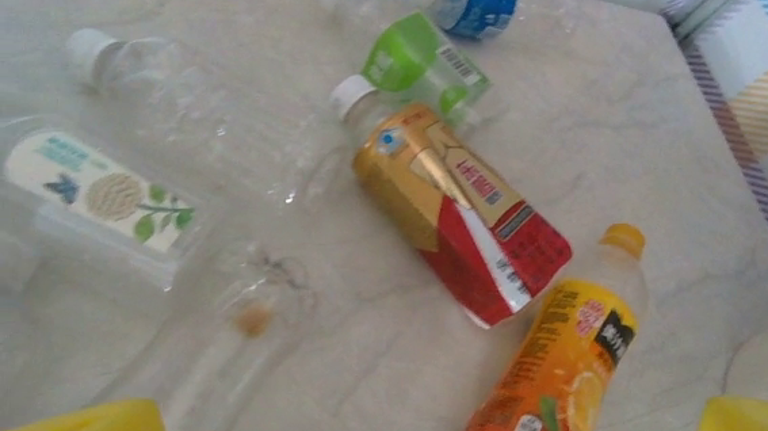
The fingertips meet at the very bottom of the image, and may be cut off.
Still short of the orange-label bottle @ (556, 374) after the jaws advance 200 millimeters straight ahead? No
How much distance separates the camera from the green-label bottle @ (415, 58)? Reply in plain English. The depth at the green-label bottle @ (415, 58) is 363 millimeters.
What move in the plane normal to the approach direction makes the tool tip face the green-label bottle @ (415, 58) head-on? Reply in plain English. The in-plane displacement between the gripper axis and the green-label bottle @ (415, 58) amounts to 7 millimeters to the left and 15 millimeters up.
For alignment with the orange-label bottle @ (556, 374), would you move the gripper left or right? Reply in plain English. Measured against the claw, the orange-label bottle @ (556, 374) lies right.
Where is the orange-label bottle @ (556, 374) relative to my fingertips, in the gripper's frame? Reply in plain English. Measured from the fingertips in the gripper's frame, the orange-label bottle @ (556, 374) lies 71 millimeters to the right, 130 millimeters down and 158 millimeters forward.
